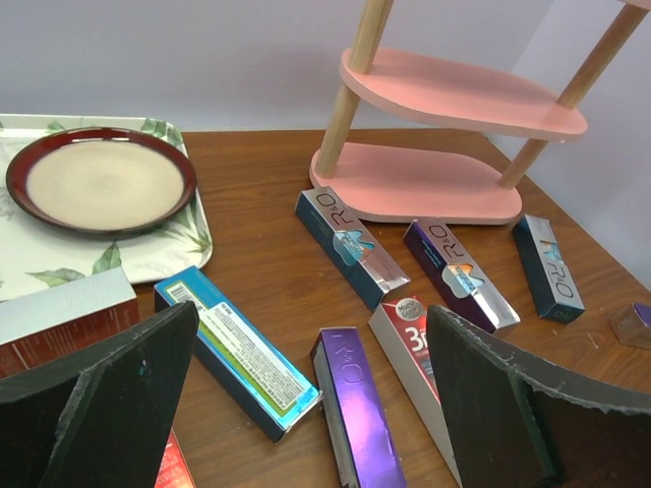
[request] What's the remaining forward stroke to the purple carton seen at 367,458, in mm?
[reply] Roughly 6 millimetres.
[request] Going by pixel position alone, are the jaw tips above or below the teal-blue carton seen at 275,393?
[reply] The jaw tips appear above the teal-blue carton seen at 275,393 in the 2D image.
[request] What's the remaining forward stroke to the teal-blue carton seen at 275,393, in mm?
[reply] Roughly 55 millimetres.
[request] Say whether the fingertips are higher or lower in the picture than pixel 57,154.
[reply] The fingertips are lower in the picture.
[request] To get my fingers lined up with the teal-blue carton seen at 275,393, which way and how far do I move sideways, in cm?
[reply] Looks like 4.1 centimetres to the left.
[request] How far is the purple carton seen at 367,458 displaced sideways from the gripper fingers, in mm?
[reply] Approximately 38 millimetres to the right.
